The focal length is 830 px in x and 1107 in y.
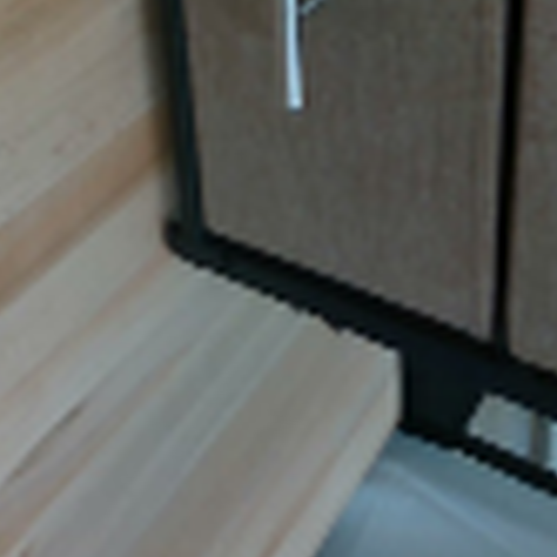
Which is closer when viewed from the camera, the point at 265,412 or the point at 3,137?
the point at 3,137

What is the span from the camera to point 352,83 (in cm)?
43.8

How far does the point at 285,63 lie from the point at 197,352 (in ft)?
0.712

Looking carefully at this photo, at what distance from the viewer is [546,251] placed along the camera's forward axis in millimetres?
401

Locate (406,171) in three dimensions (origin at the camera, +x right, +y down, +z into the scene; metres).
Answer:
(0.066, -0.041, 0.435)

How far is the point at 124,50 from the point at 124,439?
0.194m

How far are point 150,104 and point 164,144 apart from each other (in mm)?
23

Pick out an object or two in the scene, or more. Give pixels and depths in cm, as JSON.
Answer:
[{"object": "silver bar handle", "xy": [291, 3], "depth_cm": 43.2}]

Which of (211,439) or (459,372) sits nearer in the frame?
(459,372)

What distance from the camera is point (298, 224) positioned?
490 mm

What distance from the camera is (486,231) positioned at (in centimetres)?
41.7

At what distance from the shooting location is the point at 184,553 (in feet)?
2.061

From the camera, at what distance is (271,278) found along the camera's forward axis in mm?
515

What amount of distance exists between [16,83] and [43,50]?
2.3 centimetres

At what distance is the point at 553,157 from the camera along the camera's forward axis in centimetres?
38.6

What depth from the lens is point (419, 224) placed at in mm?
440

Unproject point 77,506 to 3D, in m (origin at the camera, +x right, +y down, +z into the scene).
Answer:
(-0.131, 0.111, 0.532)
